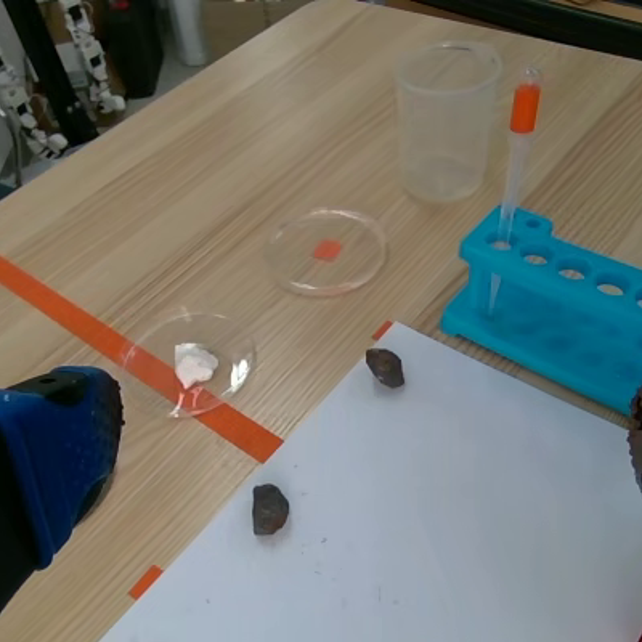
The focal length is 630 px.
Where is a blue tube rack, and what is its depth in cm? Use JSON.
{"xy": [573, 337], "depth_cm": 38.6}
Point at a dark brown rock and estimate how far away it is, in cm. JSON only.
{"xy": [270, 501], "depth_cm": 33.6}
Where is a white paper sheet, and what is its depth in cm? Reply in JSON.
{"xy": [445, 609], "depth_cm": 31.1}
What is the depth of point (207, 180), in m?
0.55
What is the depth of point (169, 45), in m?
2.24
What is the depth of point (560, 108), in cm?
56.6
